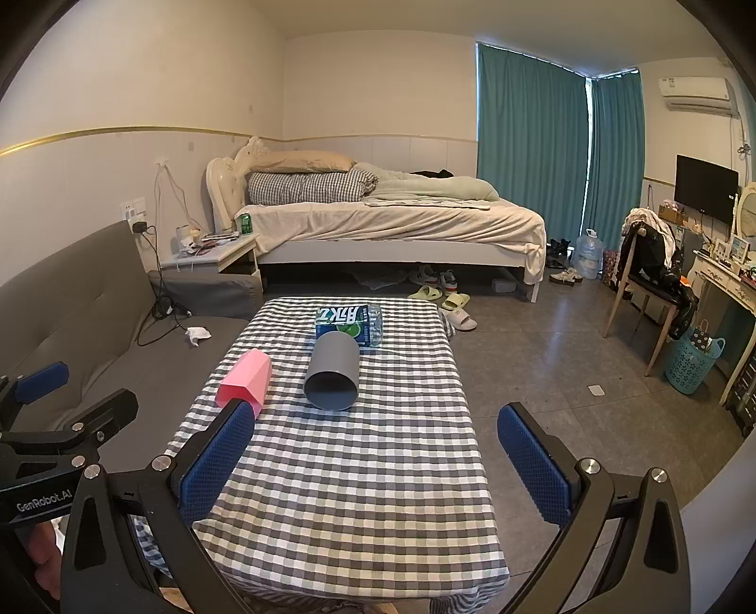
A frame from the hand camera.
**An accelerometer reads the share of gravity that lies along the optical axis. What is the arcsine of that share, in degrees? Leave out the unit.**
27

